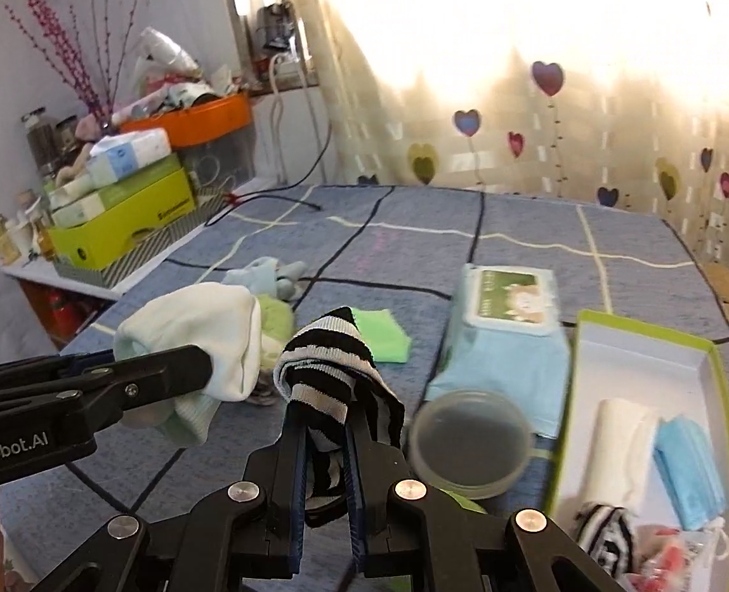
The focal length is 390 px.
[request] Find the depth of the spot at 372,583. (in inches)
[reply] 7.2 inches
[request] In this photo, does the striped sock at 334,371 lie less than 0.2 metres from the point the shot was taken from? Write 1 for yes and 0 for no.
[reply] 1
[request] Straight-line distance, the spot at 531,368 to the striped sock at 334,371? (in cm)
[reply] 17.6 centimetres
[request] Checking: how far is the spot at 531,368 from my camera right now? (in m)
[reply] 0.237 metres
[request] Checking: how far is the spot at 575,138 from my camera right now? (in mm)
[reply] 581 millimetres
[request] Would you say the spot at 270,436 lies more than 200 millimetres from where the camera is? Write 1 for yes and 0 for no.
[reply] 1
